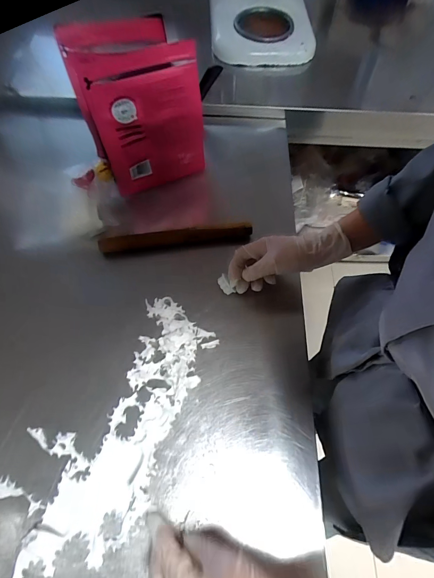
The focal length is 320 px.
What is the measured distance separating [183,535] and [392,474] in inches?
8.60

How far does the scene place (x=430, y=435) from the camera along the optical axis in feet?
0.900

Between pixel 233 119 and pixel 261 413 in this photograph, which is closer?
pixel 261 413

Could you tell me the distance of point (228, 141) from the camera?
0.636 metres

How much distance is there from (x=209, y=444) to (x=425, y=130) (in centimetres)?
72.0

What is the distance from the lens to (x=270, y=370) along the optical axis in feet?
1.407

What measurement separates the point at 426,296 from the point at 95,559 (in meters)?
0.397

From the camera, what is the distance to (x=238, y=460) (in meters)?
0.387

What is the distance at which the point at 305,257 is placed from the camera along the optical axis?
401mm

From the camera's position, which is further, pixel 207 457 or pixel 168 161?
pixel 168 161

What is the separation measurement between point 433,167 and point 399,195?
0.039 metres

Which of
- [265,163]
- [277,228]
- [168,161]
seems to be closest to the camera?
[168,161]

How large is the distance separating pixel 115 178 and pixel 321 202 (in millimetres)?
735

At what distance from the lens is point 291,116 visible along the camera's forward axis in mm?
632

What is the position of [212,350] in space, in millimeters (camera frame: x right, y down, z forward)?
(-6, 83, 432)

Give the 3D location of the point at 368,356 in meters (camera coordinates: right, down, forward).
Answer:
(0.154, 0.068, 0.327)

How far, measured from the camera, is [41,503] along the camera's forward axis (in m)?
0.351

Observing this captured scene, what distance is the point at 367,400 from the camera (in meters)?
0.322

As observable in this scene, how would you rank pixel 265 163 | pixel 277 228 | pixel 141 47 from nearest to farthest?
pixel 141 47 → pixel 265 163 → pixel 277 228

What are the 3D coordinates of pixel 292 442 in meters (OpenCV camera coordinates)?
(0.092, 0.186, 0.392)

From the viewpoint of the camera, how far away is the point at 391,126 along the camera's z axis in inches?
25.76

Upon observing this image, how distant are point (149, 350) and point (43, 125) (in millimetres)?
535

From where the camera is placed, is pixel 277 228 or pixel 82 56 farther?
pixel 277 228
